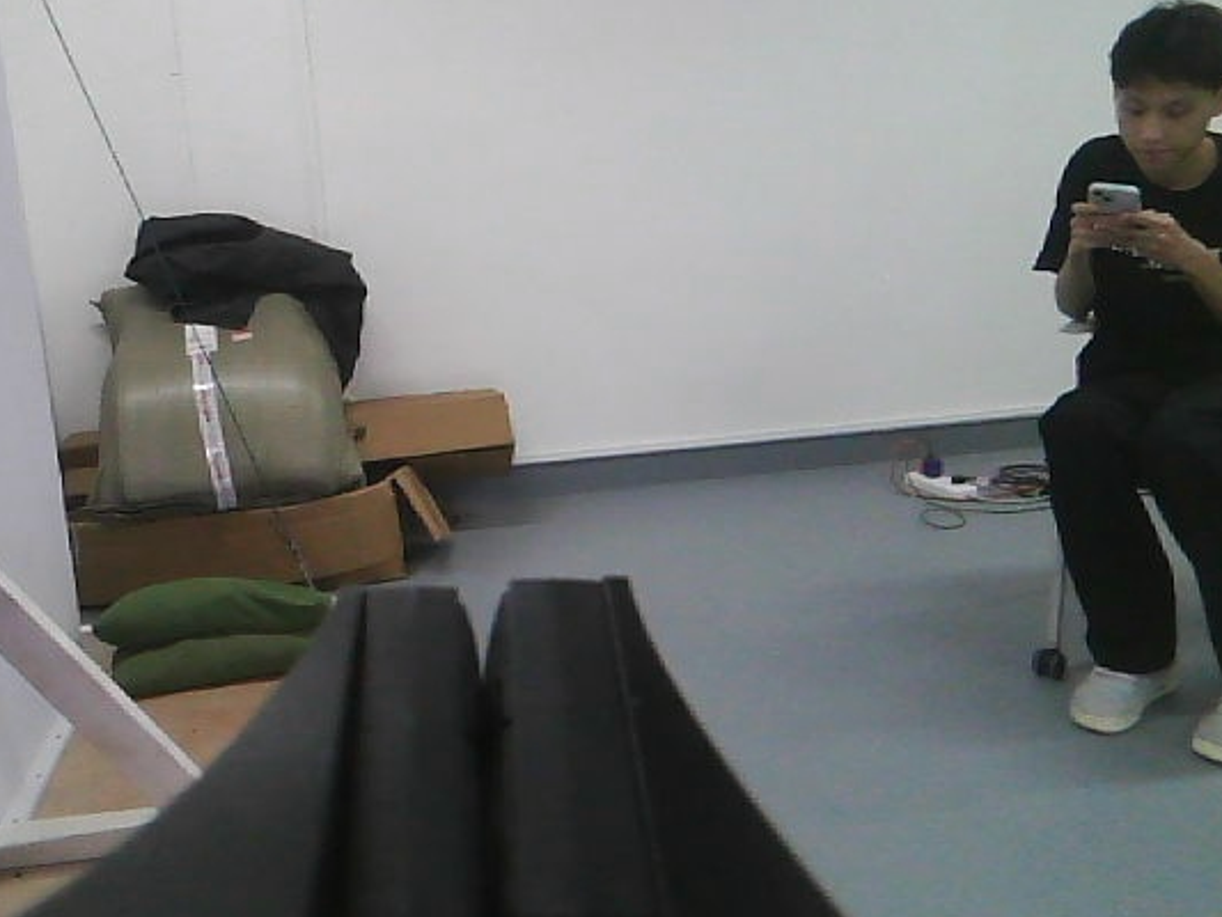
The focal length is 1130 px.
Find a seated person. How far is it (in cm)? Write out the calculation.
Pixel: (1147, 331)
Edge pixels: (1136, 19), (1136, 725)
Apparent span = 725 - 19 = 706 px
Actual span ≈ 116.5 cm
Depth = focal length × actual span / apparent span = 1130 × 116.5 / 706 = 186.5 cm
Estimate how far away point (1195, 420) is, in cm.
180.6
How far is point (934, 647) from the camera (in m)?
2.274
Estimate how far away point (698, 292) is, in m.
3.345
